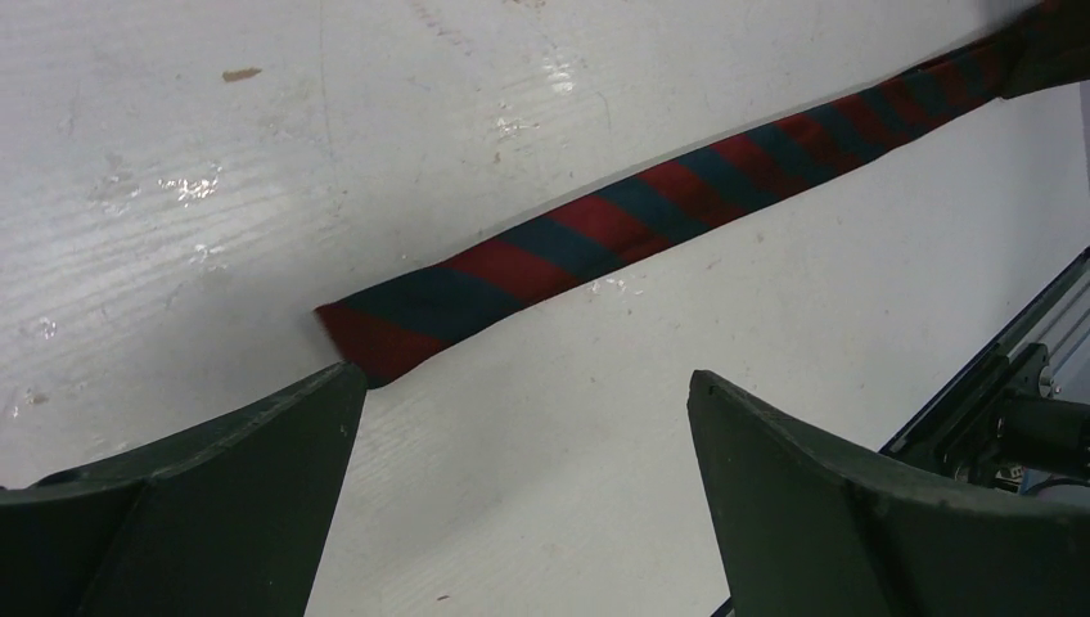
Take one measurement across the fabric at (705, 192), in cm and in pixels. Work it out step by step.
Actual size ≈ 4.4 cm
Edges: (689, 153), (719, 225)
Size in the image = √((719 - 689)² + (225 - 153)²) = 78 px
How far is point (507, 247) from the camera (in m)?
0.25
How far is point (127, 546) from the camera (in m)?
0.07
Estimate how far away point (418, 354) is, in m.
0.23
